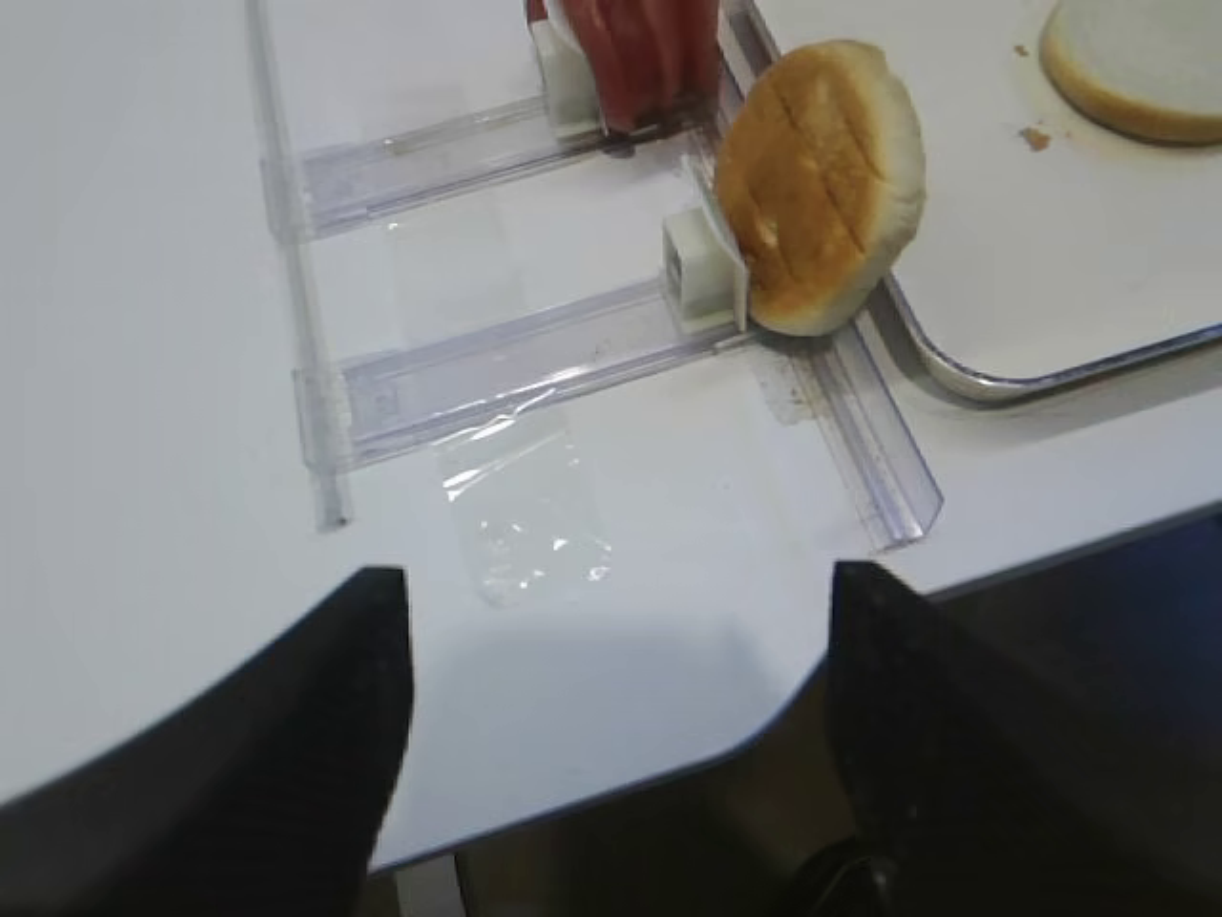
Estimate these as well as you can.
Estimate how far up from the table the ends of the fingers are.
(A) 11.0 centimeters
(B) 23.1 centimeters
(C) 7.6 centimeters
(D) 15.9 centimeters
(D) 15.9 centimeters
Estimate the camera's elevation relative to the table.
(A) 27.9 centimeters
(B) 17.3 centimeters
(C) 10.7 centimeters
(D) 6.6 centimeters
(A) 27.9 centimeters
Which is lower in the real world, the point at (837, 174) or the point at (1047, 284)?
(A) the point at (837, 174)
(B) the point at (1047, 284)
(B) the point at (1047, 284)
